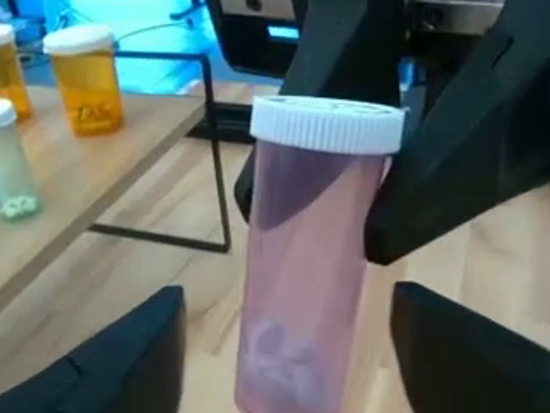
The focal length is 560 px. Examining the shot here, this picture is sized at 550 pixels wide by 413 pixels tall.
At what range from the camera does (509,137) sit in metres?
0.107

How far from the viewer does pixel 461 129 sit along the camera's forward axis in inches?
3.98

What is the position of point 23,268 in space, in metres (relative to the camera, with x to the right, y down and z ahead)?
(-0.124, 0.030, 0.264)

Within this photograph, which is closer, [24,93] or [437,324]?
[437,324]

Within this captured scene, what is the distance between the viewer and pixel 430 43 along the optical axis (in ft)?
0.536

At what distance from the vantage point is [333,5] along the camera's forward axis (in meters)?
0.136

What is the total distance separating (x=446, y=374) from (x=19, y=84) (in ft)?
1.331

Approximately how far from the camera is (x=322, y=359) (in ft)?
0.331

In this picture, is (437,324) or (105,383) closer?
(105,383)

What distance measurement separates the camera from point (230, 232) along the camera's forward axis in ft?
1.763

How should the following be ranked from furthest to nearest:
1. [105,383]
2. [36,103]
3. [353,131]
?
[36,103] > [353,131] > [105,383]

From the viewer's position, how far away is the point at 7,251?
0.273 m

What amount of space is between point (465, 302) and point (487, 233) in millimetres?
101

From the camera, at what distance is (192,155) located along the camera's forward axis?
0.676 metres

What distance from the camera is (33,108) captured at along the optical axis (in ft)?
1.412

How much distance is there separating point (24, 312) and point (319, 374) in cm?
41.3

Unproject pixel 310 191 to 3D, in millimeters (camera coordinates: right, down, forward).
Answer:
(6, -2, 92)

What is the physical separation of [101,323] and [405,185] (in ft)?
1.268

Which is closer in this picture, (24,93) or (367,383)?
(367,383)

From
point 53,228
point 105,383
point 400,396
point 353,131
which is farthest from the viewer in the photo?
point 400,396

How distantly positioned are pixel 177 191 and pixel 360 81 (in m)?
0.487

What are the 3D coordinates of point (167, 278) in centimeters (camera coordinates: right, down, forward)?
(-9.5, 6.3, 48.2)

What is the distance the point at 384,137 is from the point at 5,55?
37.7cm
